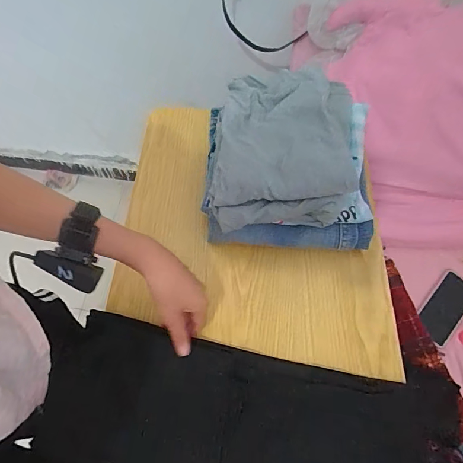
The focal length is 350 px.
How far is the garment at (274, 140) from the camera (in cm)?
50.6
